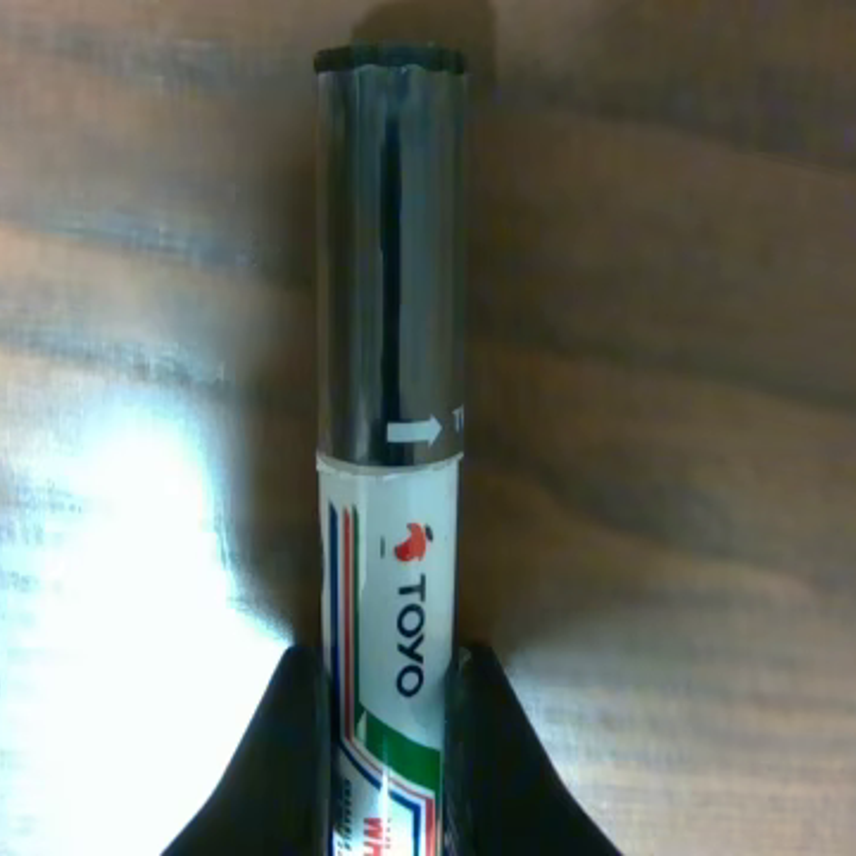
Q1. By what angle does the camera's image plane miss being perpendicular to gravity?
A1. 16 deg

